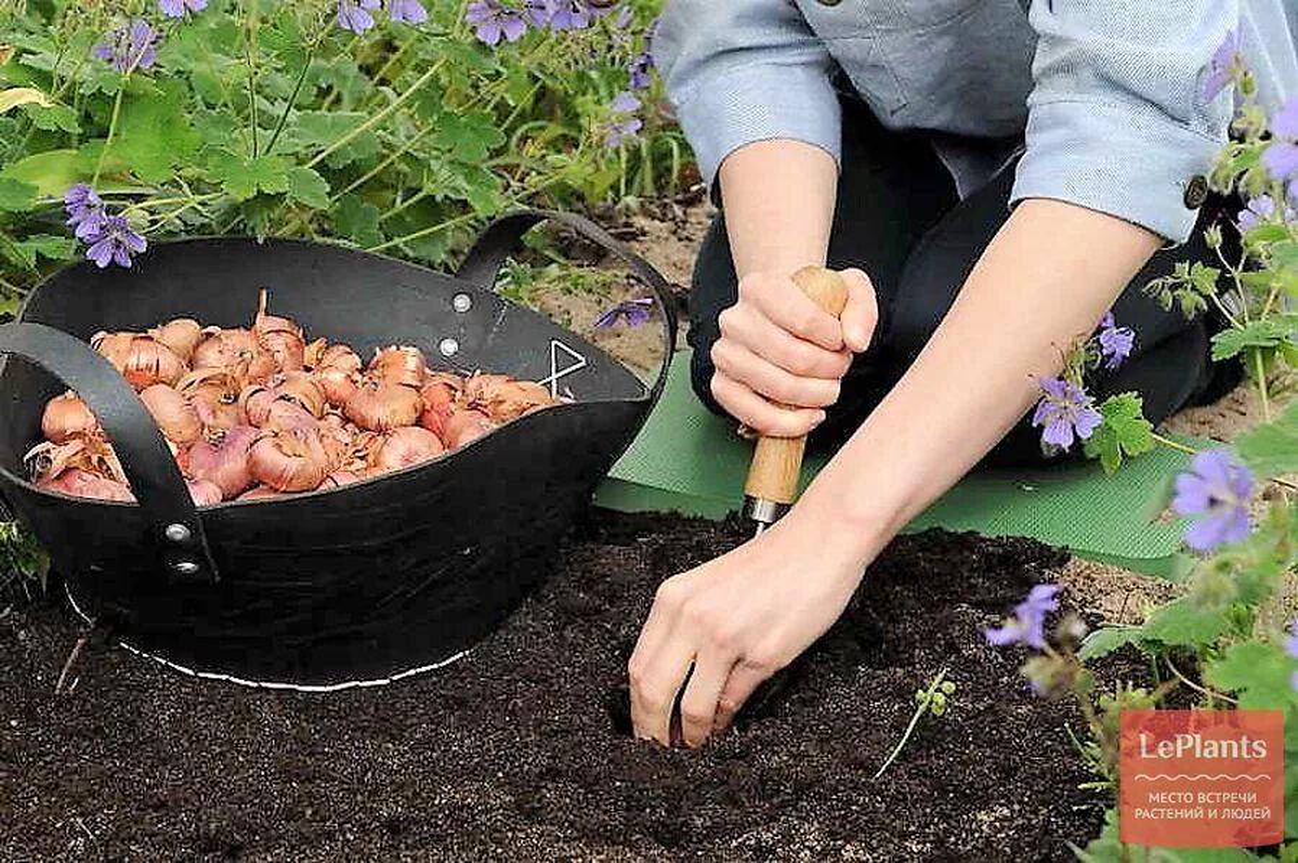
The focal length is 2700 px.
What depth would a depth sensor at the camera report for the garden trowel @ (787,452) in m?
=> 1.55 metres
Not the pixel distance, the real one: how far is the surface at (1077,133) from the garden trowel @ (787,452) in m?
=> 0.24 metres
How far away from the viewer does the surface at (446,577) sit in m?
=> 1.53 metres
Depth to the green foam kneeling pad @ (976,504), please. I need it in m.
=> 1.80 metres
What's the depth of the surface at (302,619) in this frame in m?
=> 1.50 metres
